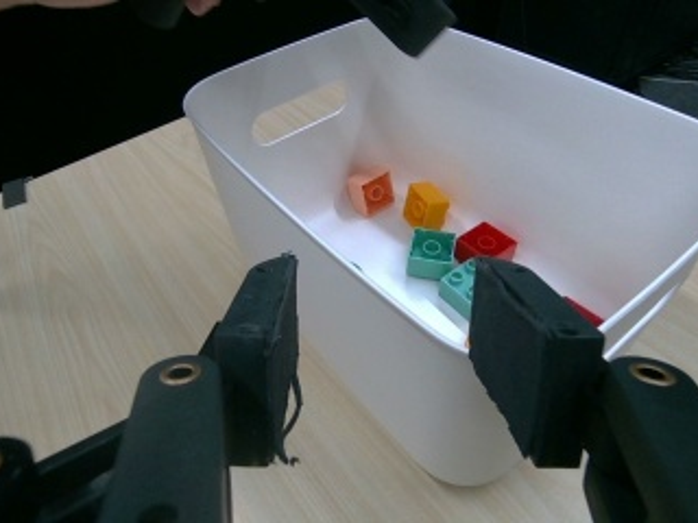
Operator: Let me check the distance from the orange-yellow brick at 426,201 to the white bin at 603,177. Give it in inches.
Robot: 5.0
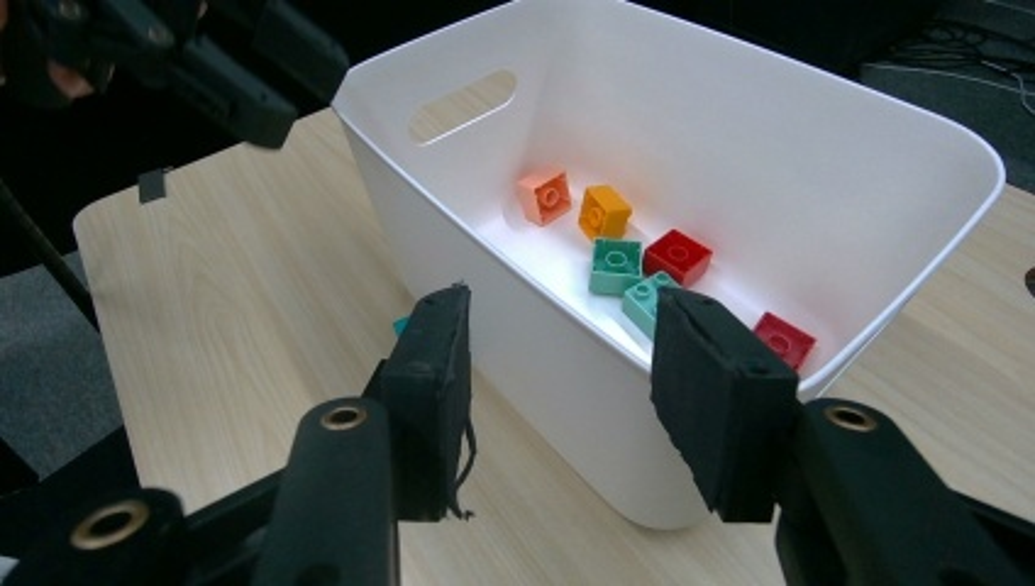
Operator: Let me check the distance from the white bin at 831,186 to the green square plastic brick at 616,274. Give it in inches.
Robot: 5.0
